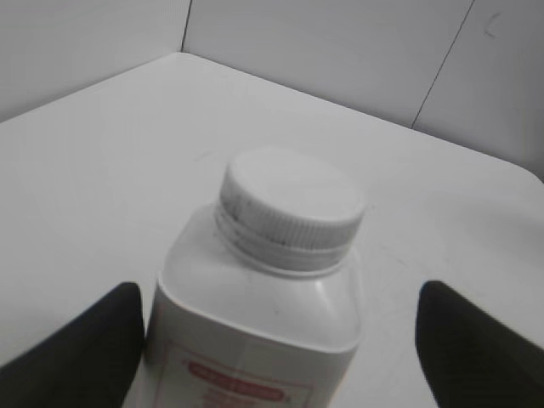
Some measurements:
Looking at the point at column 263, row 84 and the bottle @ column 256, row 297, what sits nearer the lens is the bottle @ column 256, row 297.
